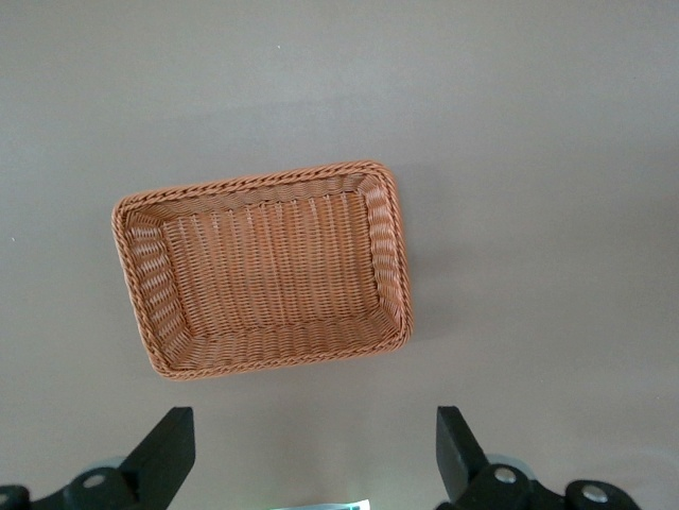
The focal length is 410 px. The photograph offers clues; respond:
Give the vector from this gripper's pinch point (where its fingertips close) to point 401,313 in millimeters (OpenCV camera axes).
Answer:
(85, 7, 362)

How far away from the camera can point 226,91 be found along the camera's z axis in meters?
0.52

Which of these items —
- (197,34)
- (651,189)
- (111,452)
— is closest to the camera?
(197,34)

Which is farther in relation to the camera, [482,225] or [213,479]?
[213,479]

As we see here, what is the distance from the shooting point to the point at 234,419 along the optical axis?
0.61m

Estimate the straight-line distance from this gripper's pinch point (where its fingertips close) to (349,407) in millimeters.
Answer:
477

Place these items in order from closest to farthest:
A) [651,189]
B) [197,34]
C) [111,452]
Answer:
[197,34], [651,189], [111,452]

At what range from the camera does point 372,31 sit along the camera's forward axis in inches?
19.93

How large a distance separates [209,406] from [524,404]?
1.556 ft

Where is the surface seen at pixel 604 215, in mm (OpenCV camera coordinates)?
(361, -61, 563)

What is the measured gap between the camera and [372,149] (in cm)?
53.7

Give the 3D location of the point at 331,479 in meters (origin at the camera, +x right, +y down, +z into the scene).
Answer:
(-0.018, 0.344, 0.639)

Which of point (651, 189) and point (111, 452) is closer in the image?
point (651, 189)

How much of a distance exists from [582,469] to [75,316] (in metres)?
0.80

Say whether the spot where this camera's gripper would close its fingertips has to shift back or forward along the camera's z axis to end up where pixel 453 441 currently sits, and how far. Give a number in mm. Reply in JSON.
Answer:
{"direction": "back", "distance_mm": 40}

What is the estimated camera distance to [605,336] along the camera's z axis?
1.971ft

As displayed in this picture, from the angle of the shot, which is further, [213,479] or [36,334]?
[213,479]

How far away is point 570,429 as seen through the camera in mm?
633

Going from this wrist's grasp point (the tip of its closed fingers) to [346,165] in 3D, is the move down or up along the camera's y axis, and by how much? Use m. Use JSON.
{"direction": "up", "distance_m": 0.173}

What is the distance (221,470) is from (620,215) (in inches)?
27.27

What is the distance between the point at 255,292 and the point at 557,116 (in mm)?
467

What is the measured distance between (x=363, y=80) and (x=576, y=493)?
50.8 cm

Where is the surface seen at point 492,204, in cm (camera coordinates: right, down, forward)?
(20.3, -7.5, 55.6)

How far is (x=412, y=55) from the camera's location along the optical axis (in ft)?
1.68

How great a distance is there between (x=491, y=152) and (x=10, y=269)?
0.67 m

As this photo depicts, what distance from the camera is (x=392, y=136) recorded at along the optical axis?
0.53 m

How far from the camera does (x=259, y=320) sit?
0.58 m
